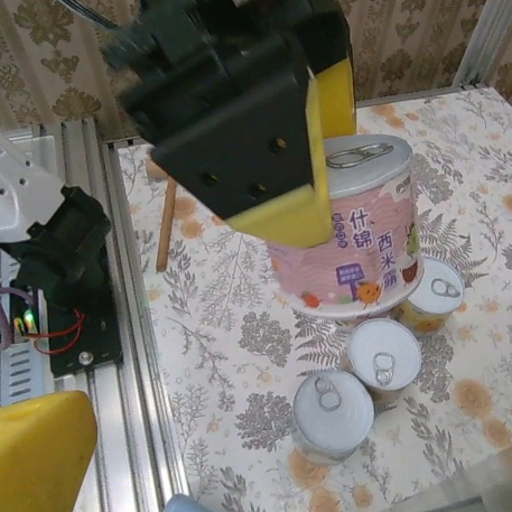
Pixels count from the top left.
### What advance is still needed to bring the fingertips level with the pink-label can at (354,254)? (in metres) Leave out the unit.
0.093

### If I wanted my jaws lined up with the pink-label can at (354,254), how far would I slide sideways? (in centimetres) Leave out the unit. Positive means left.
-1.9

